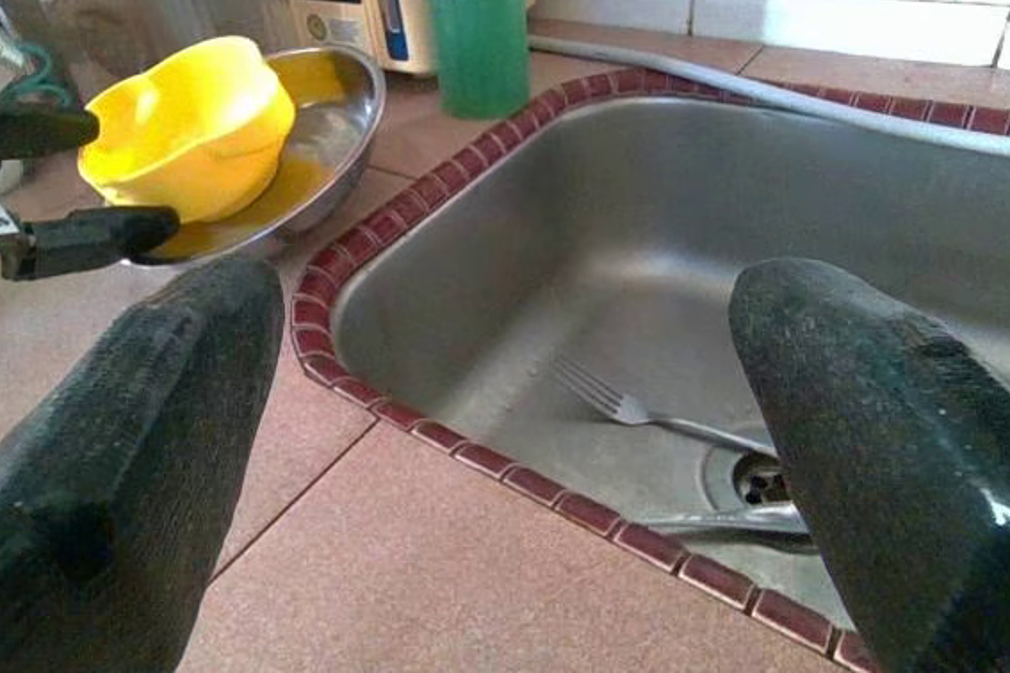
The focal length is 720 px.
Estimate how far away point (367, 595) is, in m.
0.207
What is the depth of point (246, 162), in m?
0.353
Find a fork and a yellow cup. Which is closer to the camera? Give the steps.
Fork: at (620, 406), depth ≈ 46.0 cm
Yellow cup: at (177, 155), depth ≈ 32.5 cm
Depths: 32.5 < 46.0
Closer: yellow cup
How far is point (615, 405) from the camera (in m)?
0.461
